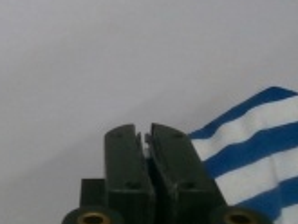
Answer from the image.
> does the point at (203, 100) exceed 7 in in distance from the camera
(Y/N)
Y
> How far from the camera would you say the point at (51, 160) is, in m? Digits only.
0.220
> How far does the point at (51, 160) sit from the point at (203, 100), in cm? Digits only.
11.7
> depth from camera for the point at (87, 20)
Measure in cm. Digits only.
30.7
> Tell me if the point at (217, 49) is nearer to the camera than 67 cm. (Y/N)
Y
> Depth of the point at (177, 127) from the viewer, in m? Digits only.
0.259
